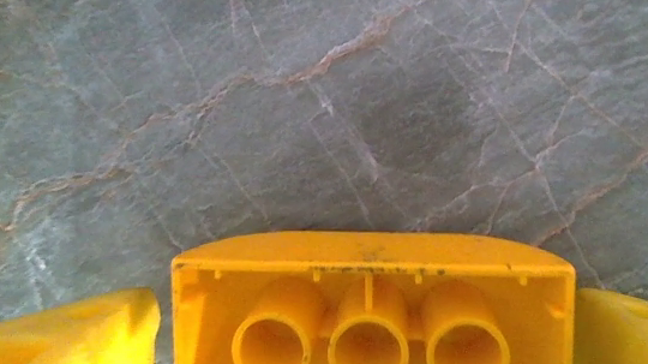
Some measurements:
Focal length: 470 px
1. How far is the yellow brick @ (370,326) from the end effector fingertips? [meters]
0.012 m
